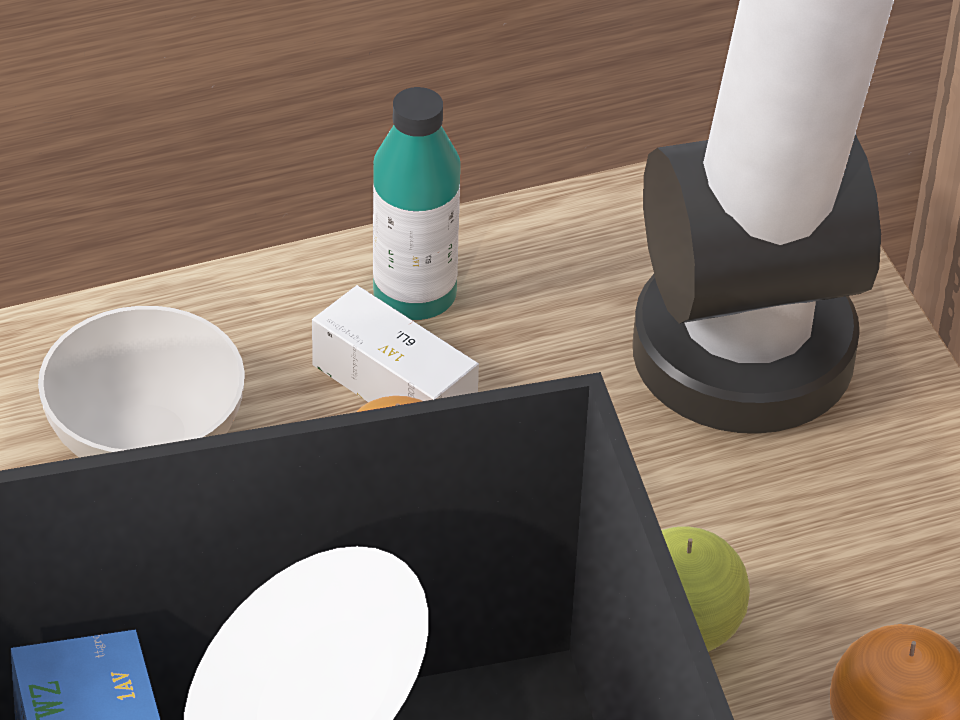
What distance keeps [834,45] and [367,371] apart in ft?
1.262

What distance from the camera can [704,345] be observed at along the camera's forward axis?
1.875m

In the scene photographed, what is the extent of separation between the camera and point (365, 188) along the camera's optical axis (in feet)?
10.114

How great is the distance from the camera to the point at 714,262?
1.783 m

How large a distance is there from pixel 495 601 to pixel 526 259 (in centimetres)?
33.8

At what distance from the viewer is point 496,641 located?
5.675 feet

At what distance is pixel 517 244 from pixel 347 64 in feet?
4.133

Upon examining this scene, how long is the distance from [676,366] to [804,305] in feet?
0.280

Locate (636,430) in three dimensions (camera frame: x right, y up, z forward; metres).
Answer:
(0.095, -0.043, 1.876)

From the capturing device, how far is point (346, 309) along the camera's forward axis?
1.882m

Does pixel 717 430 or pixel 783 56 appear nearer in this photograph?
pixel 783 56

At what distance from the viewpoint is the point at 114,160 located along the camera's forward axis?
3.102 meters

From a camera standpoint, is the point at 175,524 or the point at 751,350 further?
the point at 751,350

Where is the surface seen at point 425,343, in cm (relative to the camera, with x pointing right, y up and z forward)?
(-3.3, 1.0, 186.4)

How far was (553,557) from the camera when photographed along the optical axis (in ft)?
5.541

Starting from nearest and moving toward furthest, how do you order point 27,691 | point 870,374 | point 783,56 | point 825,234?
point 27,691 < point 783,56 < point 825,234 < point 870,374

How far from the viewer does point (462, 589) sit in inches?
66.51
